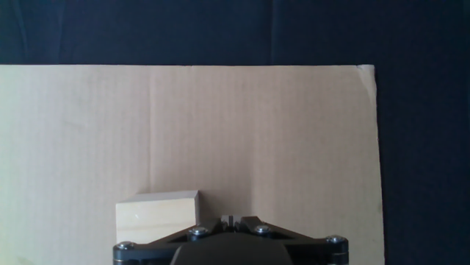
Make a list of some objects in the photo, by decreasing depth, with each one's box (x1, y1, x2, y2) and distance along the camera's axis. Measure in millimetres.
1. brown cardboard sheet: [0, 66, 384, 265], 328 mm
2. wooden block: [116, 191, 199, 244], 253 mm

